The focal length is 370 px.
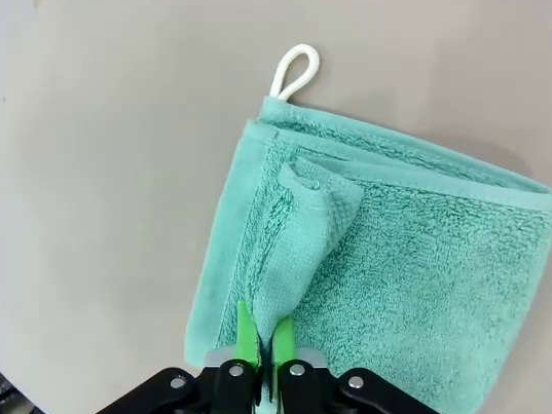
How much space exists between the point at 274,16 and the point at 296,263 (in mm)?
128

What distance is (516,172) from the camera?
6.04 inches

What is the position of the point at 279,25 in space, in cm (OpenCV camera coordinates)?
(0.2, -9.6, 18.0)

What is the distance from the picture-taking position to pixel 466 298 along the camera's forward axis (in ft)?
0.495

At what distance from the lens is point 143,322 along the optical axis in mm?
263

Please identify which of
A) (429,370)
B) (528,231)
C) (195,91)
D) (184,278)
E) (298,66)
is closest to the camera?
(528,231)

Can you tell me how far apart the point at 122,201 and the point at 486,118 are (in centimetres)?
22.8

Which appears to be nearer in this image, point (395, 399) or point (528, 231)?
point (395, 399)

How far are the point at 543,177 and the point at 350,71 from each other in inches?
4.35

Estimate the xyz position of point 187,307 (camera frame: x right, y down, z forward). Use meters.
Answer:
(-0.060, 0.069, 0.243)

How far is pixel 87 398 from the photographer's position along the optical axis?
1.089ft

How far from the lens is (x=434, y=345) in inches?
6.23

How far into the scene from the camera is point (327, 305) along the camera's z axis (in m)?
0.169

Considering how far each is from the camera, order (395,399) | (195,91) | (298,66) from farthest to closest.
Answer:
(195,91) > (298,66) > (395,399)

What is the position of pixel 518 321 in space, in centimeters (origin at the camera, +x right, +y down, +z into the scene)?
(11.5, 5.4, 14.4)

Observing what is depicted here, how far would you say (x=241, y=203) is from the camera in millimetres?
180

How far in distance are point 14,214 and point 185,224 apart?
0.708ft

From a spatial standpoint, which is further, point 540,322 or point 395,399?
point 540,322

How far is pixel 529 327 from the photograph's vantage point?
0.164 meters

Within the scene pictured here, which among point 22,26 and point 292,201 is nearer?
point 292,201

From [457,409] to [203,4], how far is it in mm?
265

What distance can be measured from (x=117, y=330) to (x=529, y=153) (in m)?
0.313

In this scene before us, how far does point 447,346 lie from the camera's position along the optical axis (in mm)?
156
